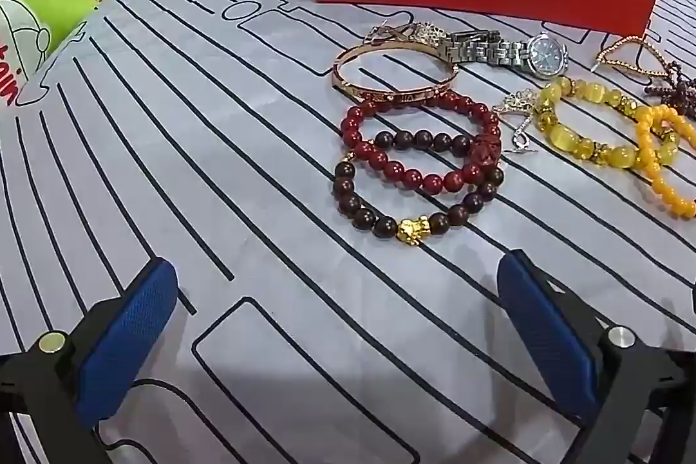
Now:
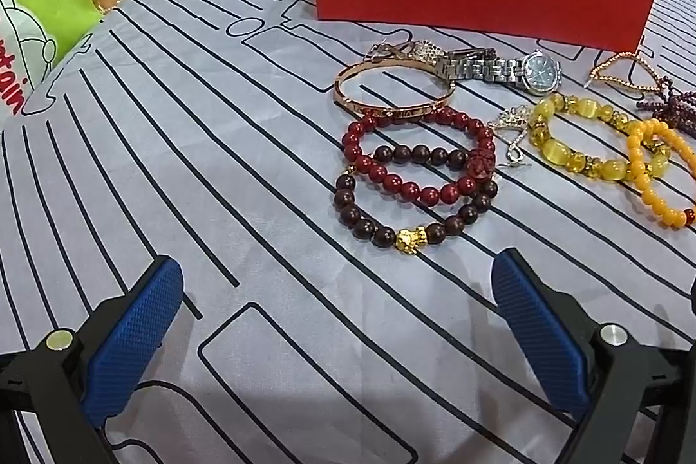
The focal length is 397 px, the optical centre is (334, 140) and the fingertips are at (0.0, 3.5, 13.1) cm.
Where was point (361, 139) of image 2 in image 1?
[361, 125]
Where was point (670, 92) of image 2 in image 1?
[678, 78]
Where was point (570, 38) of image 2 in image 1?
[576, 21]
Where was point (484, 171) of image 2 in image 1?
[489, 158]
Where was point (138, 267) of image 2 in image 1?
[133, 266]
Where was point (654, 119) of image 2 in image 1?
[663, 105]
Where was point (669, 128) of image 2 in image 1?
[678, 114]
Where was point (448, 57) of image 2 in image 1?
[451, 39]
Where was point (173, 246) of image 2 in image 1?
[167, 239]
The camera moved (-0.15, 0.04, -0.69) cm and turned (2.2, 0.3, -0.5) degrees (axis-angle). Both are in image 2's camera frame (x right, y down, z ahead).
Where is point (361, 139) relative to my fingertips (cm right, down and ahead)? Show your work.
In image 1: (361, 125)
Lens distortion: small
Corrected for the turn = (361, 125) rotated by (-2.2, -0.3, 0.5) degrees = (359, 140)
Disparity in x = 359 - 361 = -2 px, too small to triangulate
Estimated depth ~ 18.2 cm
Right of the camera = (x - centre x) * depth / focal length = (361 - 334) * 18.2 / 397 = 1.2 cm
Down from the camera = (y - centre y) * depth / focal length = (139 - 140) * 18.2 / 397 = 0.0 cm
Offset = (right, down, depth) - fingertips = (1.2, 0.0, 18.2) - (0.0, 3.5, 13.1) = (1.2, -3.5, 5.1) cm
Between the fingers? no
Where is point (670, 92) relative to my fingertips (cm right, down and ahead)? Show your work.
In image 1: (678, 78)
Lens distortion: too large to triangulate
Estimated depth ~ 17.3 cm
Right of the camera ~ 20.2 cm
Down from the camera ~ -2.9 cm
Offset = (right, down, depth) - fingertips = (20.2, -2.9, 17.3) - (0.0, 3.5, 13.1) = (20.2, -6.4, 4.2) cm
Between the fingers? no
